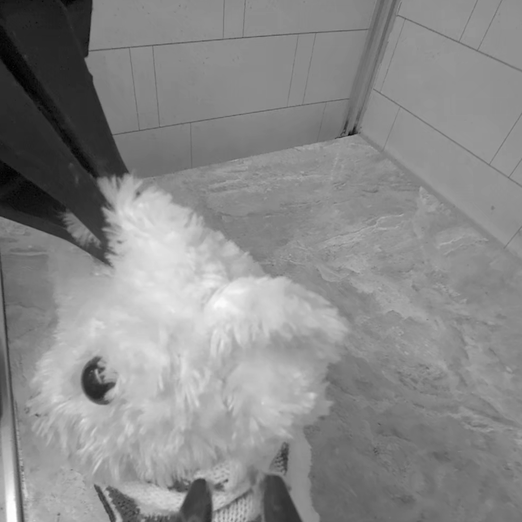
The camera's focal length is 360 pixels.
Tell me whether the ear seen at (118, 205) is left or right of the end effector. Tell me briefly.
left
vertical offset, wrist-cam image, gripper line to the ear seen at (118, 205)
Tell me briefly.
Looks like 58 millimetres up.
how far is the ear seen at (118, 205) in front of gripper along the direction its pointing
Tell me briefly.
53 millimetres.
